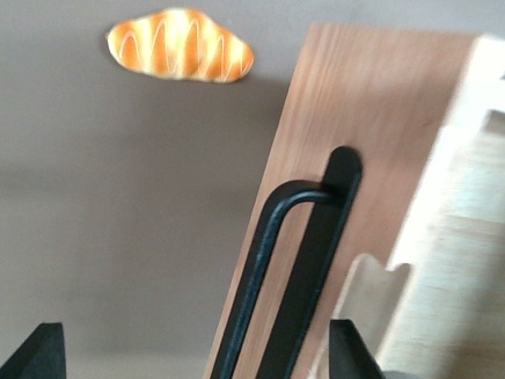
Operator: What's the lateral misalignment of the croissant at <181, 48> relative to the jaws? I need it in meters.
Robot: 0.027 meters to the left
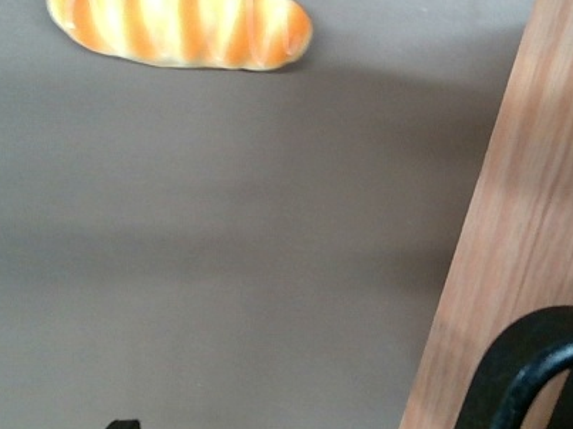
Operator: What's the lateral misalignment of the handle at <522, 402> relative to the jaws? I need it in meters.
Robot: 0.050 meters to the right
